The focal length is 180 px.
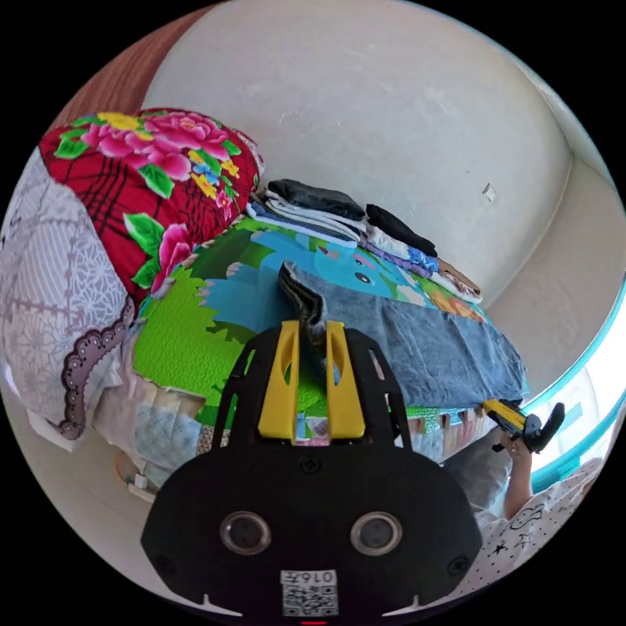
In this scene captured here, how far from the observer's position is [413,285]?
752 mm

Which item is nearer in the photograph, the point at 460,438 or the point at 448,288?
the point at 460,438

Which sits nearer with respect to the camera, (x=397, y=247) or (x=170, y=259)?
(x=170, y=259)

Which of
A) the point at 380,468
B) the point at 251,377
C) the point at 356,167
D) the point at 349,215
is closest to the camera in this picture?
the point at 380,468

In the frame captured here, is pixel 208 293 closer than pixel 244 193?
Yes

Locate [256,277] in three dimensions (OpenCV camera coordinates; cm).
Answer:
(-12.3, -8.5, 36.8)

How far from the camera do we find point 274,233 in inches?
22.76

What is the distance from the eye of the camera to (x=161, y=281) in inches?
8.70

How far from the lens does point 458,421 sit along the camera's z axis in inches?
11.95

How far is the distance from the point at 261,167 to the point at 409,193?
91.8 centimetres

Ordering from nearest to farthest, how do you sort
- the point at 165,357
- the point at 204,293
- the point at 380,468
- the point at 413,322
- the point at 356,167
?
1. the point at 380,468
2. the point at 165,357
3. the point at 204,293
4. the point at 413,322
5. the point at 356,167

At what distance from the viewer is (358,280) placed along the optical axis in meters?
0.56

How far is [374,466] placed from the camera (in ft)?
0.14

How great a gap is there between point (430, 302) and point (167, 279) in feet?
2.83

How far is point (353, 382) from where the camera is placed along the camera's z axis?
79mm

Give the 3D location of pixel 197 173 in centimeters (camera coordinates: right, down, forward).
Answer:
(-28.9, -35.4, 31.0)

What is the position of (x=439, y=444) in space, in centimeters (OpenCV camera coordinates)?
(27.2, 27.4, 28.6)

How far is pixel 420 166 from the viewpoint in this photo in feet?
2.65

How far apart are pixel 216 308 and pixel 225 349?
7.7cm

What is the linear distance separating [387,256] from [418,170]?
2.325 ft

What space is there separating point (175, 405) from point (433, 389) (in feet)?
1.51

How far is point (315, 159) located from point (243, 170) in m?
0.53

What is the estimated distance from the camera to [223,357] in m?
0.23
